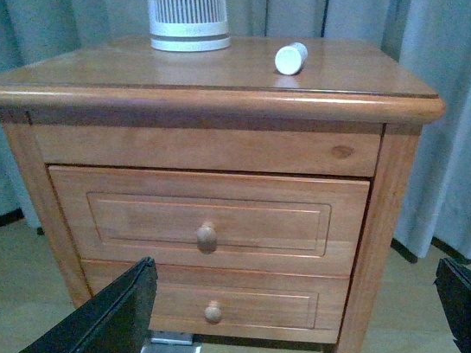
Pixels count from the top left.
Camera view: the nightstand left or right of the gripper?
left
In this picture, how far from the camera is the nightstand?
about 33.5 cm
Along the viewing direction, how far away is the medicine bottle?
about 38.0 cm
